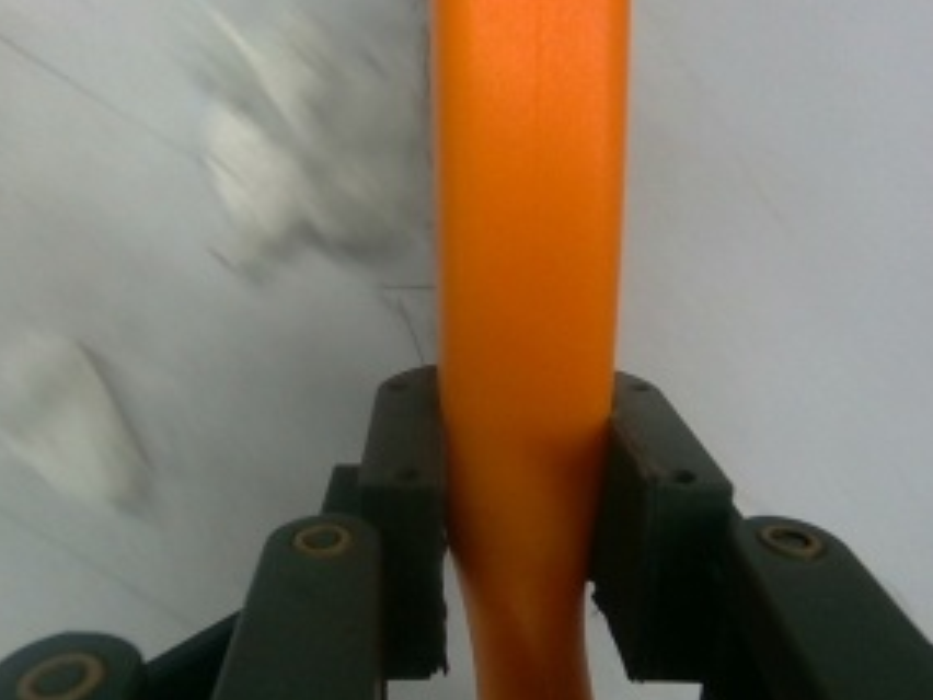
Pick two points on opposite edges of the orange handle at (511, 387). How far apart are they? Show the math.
Actual size ≈ 2.1 cm
Edges: (438, 387), (612, 387)
Size in the image = 612 − 438 = 174 px
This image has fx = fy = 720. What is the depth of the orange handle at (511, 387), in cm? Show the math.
Depth = focal length × actual size ÷ size in the image = 720 × 2.1 ÷ 174 = 8.7 cm
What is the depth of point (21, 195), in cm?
15.4
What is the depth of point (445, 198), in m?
0.083
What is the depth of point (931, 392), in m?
0.158
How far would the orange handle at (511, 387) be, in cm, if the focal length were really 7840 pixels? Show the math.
Depth = focal length × actual size ÷ size in the image = 7840 × 2.1 ÷ 174 = 94.6 cm
